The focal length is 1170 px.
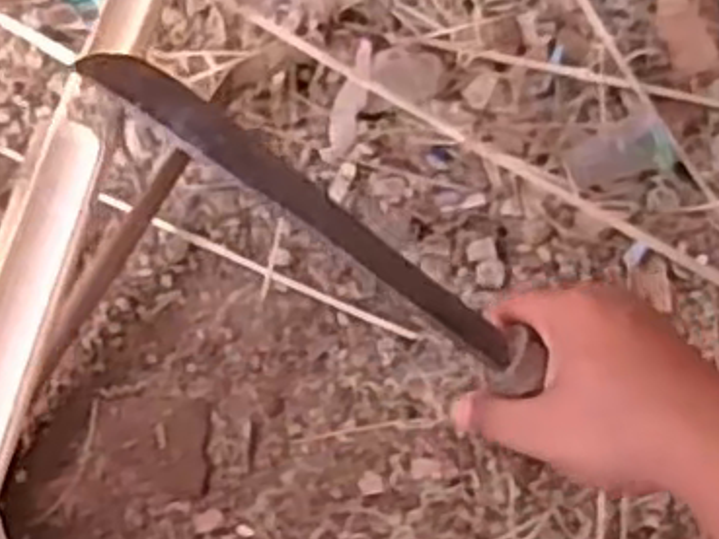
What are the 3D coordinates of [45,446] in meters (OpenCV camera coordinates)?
(-0.258, 0.146, 0.979)

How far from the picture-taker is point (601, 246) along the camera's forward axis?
106.6cm

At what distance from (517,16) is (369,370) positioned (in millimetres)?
423

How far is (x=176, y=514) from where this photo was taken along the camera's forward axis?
928 mm

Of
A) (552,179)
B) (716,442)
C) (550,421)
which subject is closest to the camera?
(716,442)

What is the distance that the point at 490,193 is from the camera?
3.607 feet

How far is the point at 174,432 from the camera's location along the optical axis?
0.96 metres

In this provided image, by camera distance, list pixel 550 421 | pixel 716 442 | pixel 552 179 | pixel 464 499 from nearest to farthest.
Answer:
pixel 716 442, pixel 550 421, pixel 464 499, pixel 552 179

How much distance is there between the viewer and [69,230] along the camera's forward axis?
43.9 cm

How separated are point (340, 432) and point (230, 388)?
0.10 m

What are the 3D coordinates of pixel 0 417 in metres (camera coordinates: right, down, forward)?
(-0.124, 0.051, 0.411)

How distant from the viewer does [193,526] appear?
922 mm

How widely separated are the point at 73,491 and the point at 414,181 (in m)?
0.42

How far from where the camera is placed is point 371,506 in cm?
93.6

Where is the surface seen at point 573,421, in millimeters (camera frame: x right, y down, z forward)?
(91, 64, 491)

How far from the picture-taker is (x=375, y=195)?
1105mm

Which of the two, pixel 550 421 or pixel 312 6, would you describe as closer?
pixel 550 421

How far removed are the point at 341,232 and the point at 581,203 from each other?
0.62 metres

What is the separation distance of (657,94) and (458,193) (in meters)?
0.22

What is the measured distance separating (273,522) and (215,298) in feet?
0.70

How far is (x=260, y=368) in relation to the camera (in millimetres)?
1006

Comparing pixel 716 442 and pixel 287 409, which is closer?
pixel 716 442

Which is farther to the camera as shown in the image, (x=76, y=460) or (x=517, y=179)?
(x=517, y=179)
